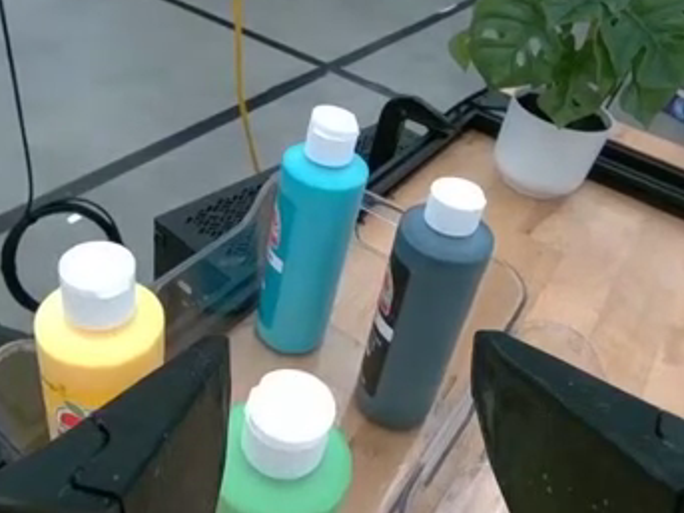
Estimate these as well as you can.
Query: Find the true width of the white cap at pixel 292,400. I need it in centimetres. Leave out the unit.
Result: 2.6
Query: What's the length of the vector from the green bottle at pixel 288,470 to the white cap at pixel 292,400 in centimetres? Leave out the unit.
Result: 2.2
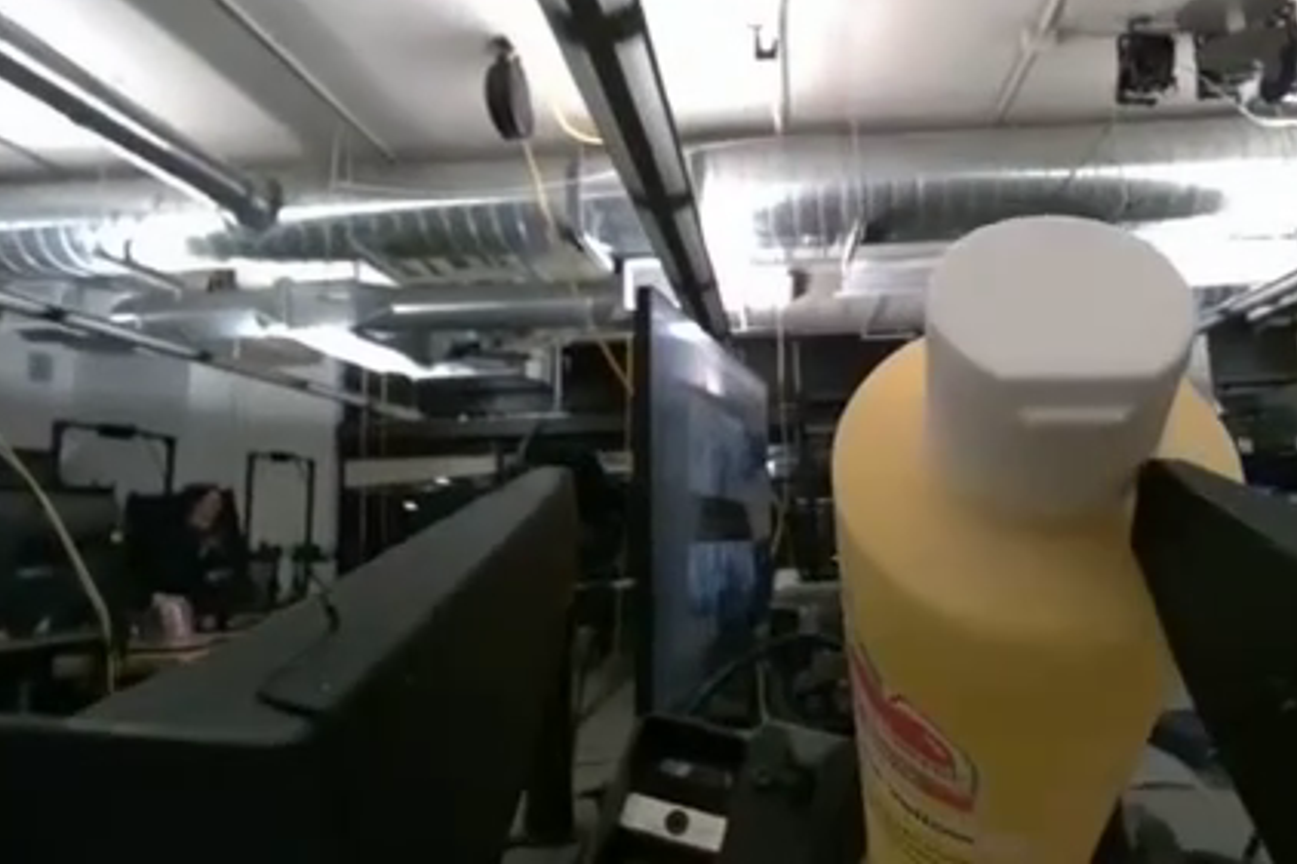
Query: What's the length of the vector from the yellow bottle at pixel 1006,422 to the white cap at pixel 1061,299 in centimetres? Leave out the unit.
Result: 1.4
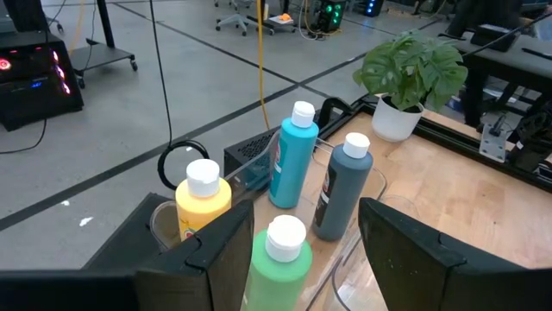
Query: What's the length of the vector from the yellow bottle at pixel 203,191 to the green bottle at pixel 282,253 in centimetres? Leave out the unit.
Result: 8.6
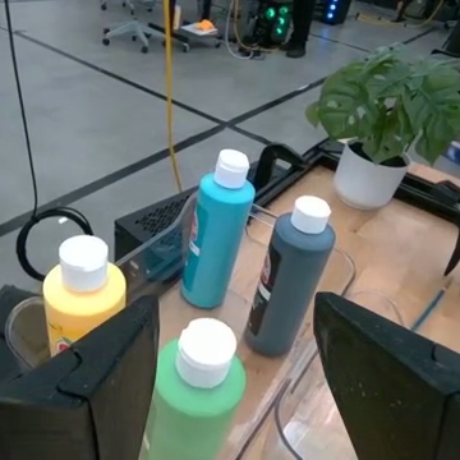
Query: What's the length of the vector from the green bottle at pixel 201,372 to the white cap at pixel 207,340 in centimetres? Leave out the unit.
Result: 1.5
